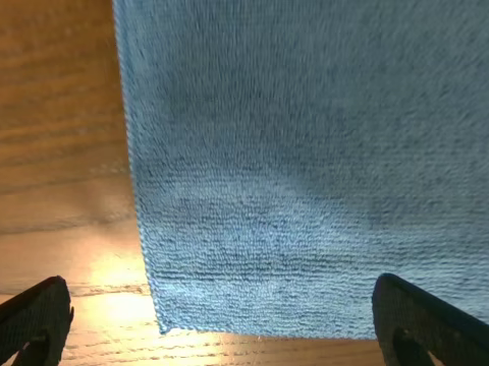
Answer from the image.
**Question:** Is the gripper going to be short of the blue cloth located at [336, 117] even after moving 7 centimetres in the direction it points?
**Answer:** no

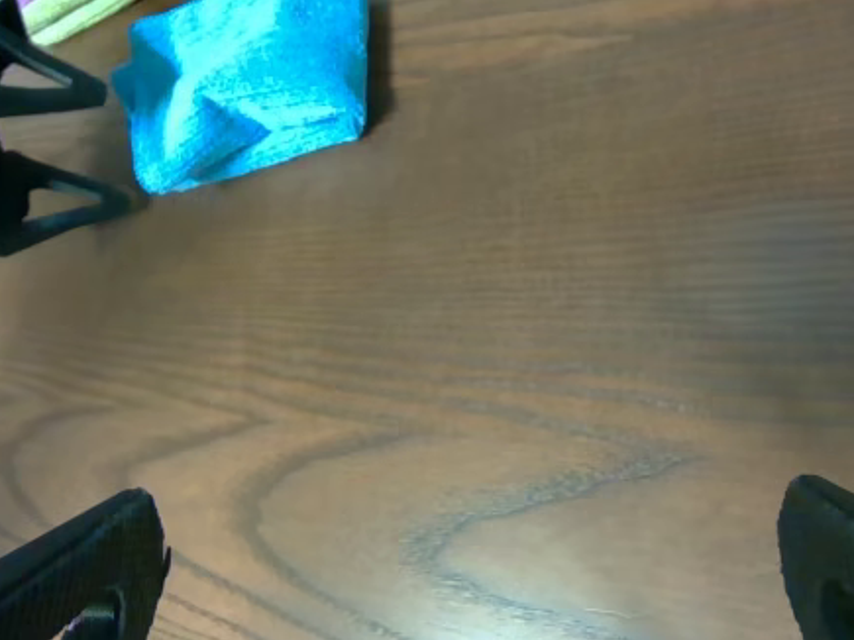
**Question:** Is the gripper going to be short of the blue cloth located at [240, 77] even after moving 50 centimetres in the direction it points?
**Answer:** no

